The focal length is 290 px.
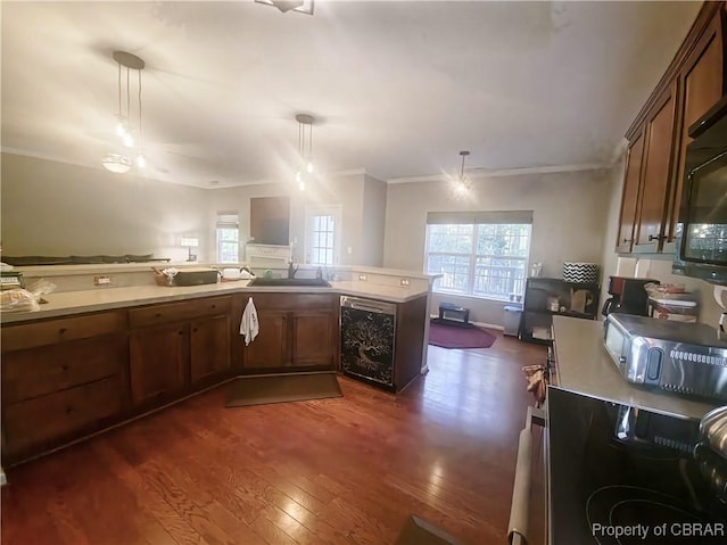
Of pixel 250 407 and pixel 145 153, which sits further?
pixel 145 153

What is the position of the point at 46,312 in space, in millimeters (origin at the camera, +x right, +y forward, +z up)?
(-1853, 1703, -233)

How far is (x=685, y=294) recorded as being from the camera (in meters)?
1.60

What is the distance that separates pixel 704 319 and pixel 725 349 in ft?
2.69

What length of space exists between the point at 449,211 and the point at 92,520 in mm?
5314

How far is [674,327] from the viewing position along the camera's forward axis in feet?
4.11

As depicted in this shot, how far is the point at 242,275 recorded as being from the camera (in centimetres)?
322

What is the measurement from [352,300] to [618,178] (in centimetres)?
369

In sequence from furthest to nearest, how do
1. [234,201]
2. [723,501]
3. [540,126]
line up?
[234,201]
[540,126]
[723,501]

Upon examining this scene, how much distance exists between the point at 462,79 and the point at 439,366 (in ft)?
9.24

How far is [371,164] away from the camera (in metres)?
4.71

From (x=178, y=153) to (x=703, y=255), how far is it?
5772 millimetres

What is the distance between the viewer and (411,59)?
195 cm

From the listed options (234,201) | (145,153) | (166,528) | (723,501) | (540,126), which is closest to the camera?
(723,501)

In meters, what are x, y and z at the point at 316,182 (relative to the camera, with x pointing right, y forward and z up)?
(-0.90, 5.59, 1.72)

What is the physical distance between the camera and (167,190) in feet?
22.2

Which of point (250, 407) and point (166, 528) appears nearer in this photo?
point (166, 528)

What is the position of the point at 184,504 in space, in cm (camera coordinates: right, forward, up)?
(-92, 150, -120)

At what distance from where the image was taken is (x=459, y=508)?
1.56m

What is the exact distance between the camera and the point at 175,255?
7.04 metres

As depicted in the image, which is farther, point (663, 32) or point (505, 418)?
point (505, 418)

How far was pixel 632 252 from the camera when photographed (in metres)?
1.97

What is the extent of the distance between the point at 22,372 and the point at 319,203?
459 centimetres
